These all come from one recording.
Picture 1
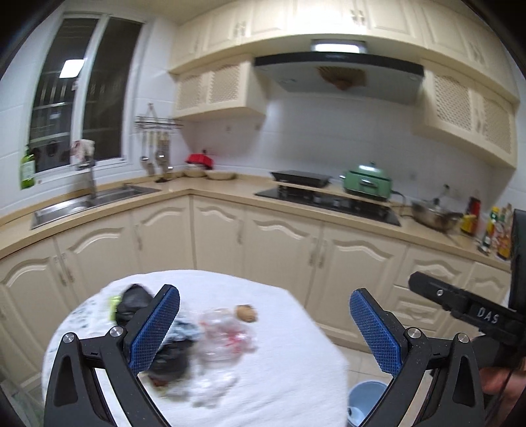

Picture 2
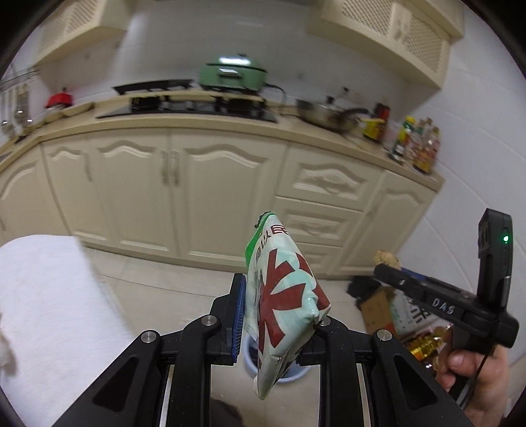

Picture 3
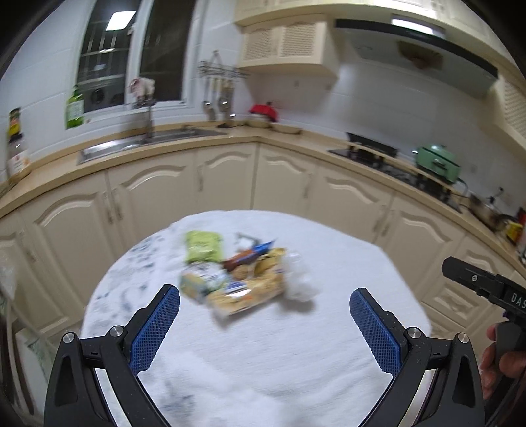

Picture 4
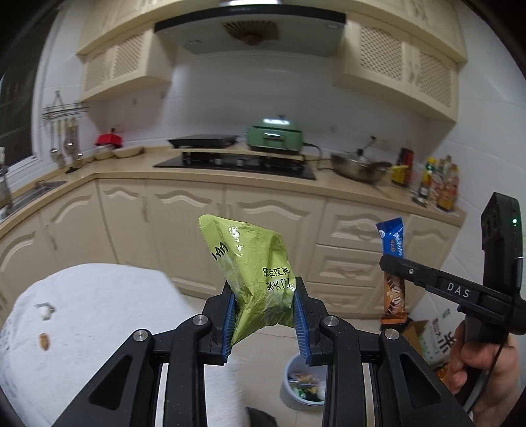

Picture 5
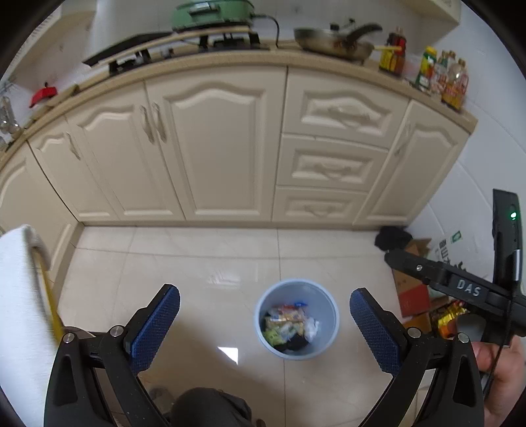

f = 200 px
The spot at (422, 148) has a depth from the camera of 0.477 m.
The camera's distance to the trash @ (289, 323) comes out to 0.632 m.
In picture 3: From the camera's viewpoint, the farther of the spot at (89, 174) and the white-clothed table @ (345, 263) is the spot at (89, 174).
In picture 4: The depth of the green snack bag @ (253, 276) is 0.092 m.
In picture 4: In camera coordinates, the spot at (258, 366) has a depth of 0.793 m.
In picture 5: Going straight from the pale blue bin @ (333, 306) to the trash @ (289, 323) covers 0.166 m.
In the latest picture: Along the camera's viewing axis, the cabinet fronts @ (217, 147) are 0.511 m out.
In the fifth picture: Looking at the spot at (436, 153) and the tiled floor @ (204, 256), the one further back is the tiled floor @ (204, 256).
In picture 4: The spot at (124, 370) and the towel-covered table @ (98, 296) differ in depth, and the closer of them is the spot at (124, 370).
